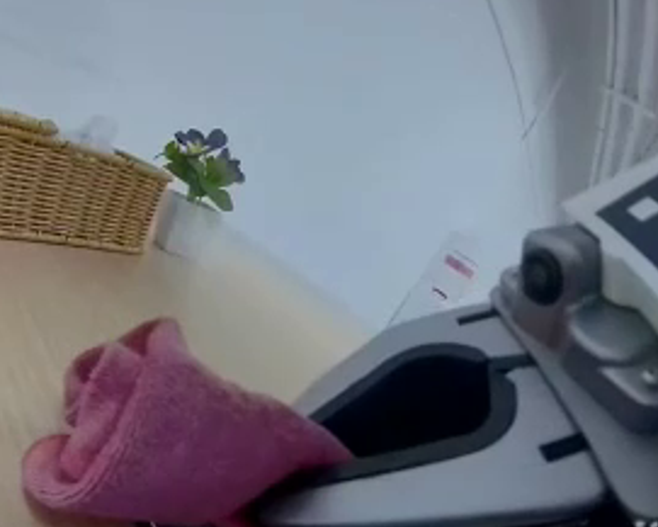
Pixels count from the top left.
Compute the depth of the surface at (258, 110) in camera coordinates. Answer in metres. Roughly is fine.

The surface at (258, 110) sits about 1.05 m away.

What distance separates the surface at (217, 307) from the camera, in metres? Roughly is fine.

The camera is 0.35 m from the surface at (217, 307).

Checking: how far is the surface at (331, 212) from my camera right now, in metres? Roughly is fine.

1.49 m, roughly.

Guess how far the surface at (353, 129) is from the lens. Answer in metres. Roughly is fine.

1.38 m.

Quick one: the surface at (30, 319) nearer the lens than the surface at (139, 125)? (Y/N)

Y.

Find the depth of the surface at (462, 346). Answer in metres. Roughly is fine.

0.14 m, roughly.

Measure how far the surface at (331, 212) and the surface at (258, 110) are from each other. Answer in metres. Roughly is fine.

roughly 0.53 m

